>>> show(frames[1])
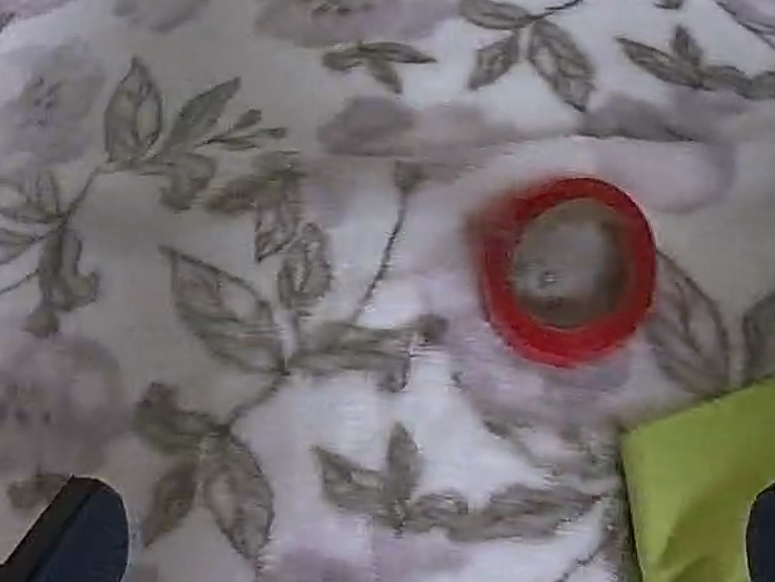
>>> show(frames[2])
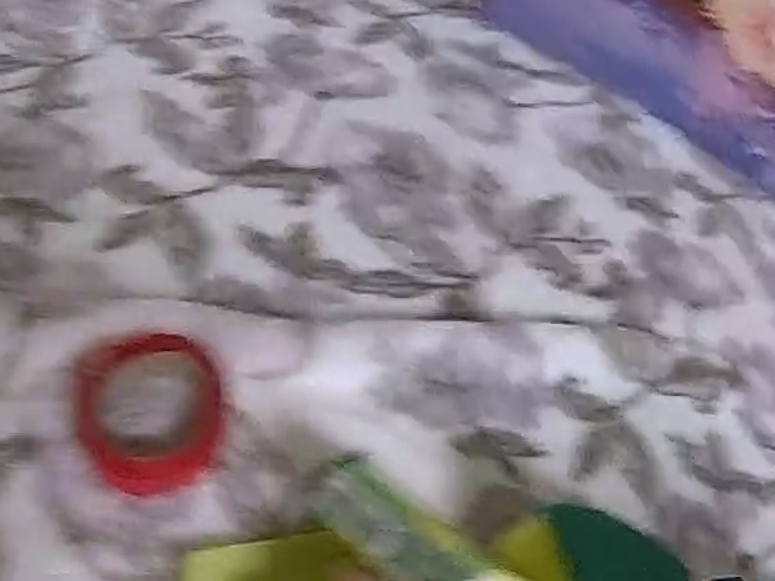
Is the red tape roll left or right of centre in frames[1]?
right

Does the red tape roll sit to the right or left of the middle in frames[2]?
left

